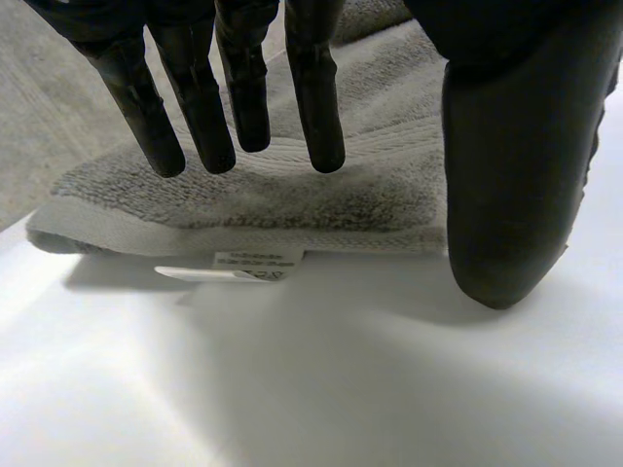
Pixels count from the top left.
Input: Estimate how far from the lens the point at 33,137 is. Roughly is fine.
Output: 50 cm
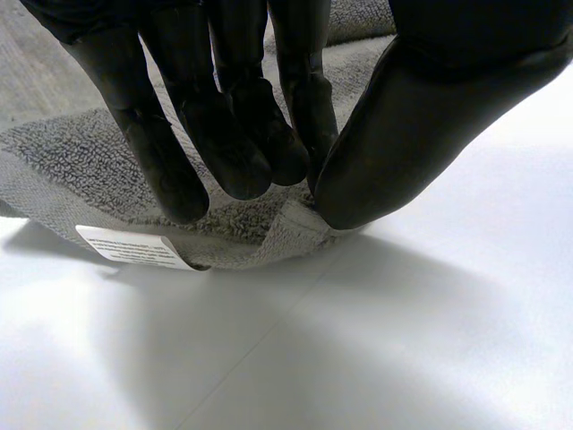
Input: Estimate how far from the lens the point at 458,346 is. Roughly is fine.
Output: 14 cm
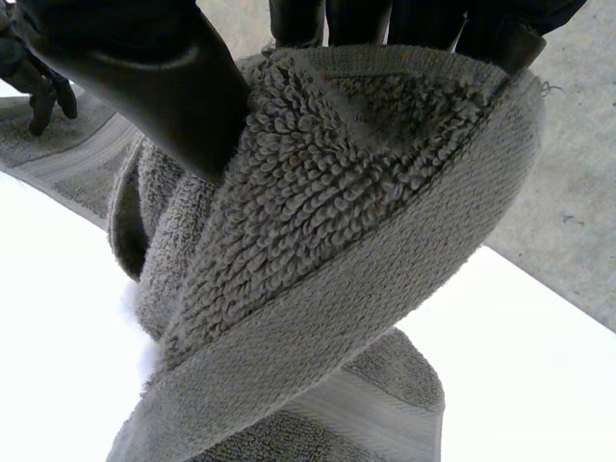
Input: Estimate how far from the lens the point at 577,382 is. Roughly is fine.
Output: 44 cm
